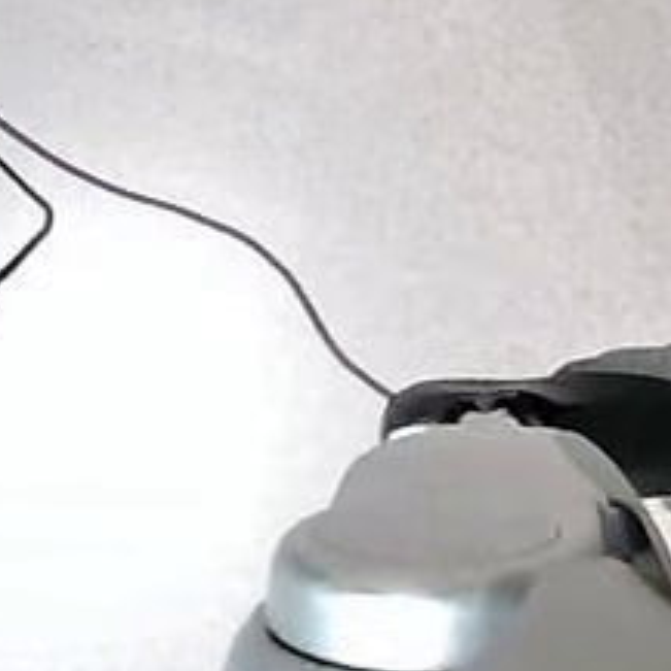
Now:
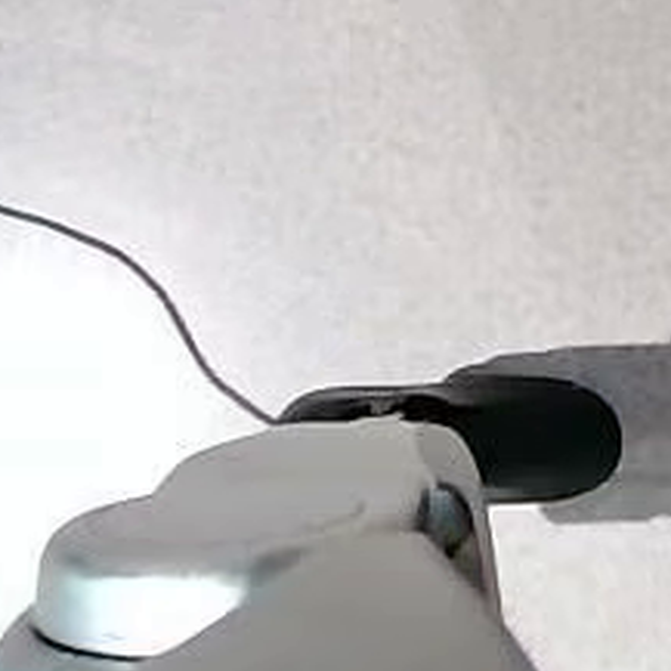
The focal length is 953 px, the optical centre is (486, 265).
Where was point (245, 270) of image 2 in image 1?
[351, 264]
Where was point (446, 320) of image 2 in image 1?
[546, 315]
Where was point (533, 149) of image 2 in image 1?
[633, 147]
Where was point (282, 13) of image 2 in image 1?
[386, 13]
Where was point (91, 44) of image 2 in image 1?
[205, 44]
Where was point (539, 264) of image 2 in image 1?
[638, 261]
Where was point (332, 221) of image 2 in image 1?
[434, 217]
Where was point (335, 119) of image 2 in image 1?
[437, 116]
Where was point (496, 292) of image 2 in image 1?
[594, 289]
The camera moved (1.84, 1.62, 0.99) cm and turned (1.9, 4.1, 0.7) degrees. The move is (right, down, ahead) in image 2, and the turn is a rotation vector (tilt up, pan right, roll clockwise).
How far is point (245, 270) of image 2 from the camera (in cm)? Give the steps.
Same point in image 1: (351, 264)
Lens distortion: small
With the camera's turn undone = (351, 264) rotated by (-1.9, -4.1, -0.7) degrees = (281, 298)
Disparity in x = 281 − 245 = 36 px
Pixels from centre = 281 − 486 = -205 px
Depth = (focal length × move right − pixels from centre × move ahead) / disparity = (953 × 1.84 − (-205) × 0.99) / 36 = (1753.52 − (-202.95)) / 36 = 1956.47 / 36 = 54.3 cm
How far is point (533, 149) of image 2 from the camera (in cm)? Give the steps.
Same point in image 1: (633, 147)
Lens distortion: small
With the camera's turn undone = (633, 147) rotated by (-1.9, -4.1, -0.7) degrees = (562, 178)
Disparity in x = 562 − 533 = 29 px
Pixels from centre = 562 − 486 = 76 px
Depth = (focal length × move right − pixels from centre × move ahead) / disparity = (953 × 1.84 − 76 × 0.99) / 29 = (1753.52 − 75.24) / 29 = 1678.28 / 29 = 57.9 cm
